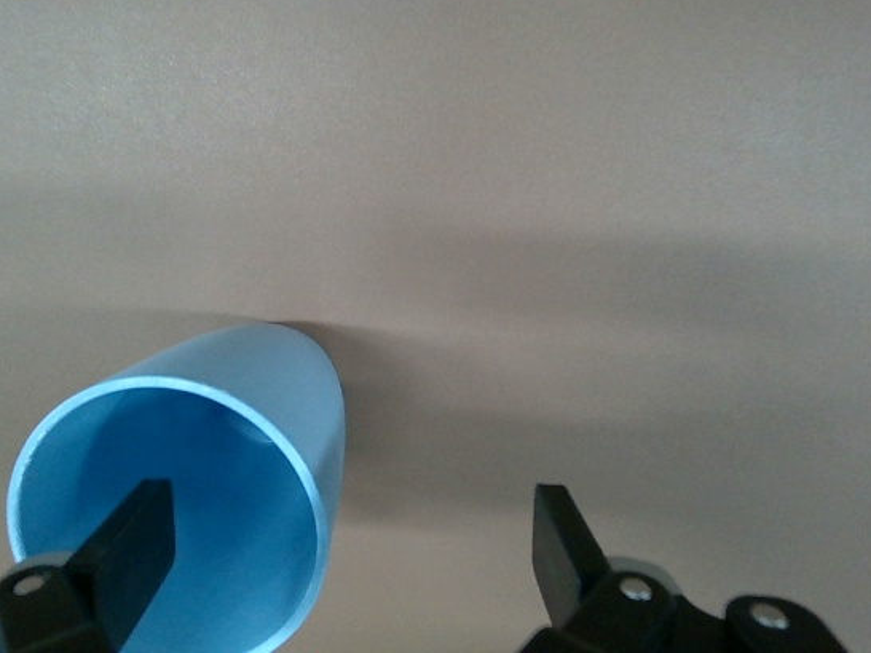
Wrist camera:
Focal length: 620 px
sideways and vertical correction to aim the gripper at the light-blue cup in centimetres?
left 3.7 centimeters, down 2.9 centimeters
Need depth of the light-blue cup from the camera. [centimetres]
~21.0 centimeters
